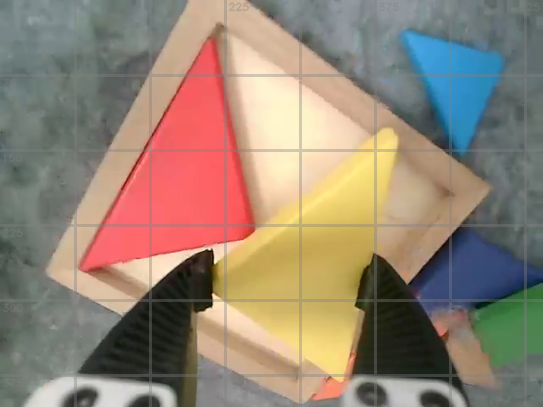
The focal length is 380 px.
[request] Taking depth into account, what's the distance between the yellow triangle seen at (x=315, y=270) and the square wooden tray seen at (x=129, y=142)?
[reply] 0.081 meters
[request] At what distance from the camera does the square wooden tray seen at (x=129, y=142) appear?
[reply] 0.140 meters
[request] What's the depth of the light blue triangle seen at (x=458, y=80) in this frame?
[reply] 0.129 meters
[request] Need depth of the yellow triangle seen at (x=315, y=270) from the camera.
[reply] 0.123 meters
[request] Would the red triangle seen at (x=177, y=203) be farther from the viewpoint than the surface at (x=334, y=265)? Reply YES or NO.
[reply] YES
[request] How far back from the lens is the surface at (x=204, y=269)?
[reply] 0.114 meters
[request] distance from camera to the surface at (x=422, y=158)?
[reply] 0.140 meters
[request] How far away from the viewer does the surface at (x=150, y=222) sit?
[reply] 0.147 meters
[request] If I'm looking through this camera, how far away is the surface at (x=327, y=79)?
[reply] 0.132 meters
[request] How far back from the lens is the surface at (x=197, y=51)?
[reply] 0.131 meters
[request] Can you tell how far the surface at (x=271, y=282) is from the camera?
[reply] 0.124 meters
